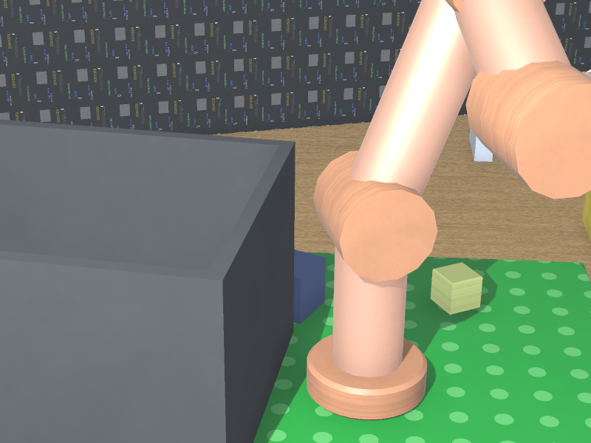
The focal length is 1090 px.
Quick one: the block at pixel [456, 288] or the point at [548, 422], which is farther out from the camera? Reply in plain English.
As for the point at [548, 422] and the block at pixel [456, 288], the farther away is the block at pixel [456, 288].

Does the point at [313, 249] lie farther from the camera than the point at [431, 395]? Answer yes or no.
Yes

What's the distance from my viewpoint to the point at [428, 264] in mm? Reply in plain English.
The point at [428, 264] has a depth from the camera of 1324 millimetres.

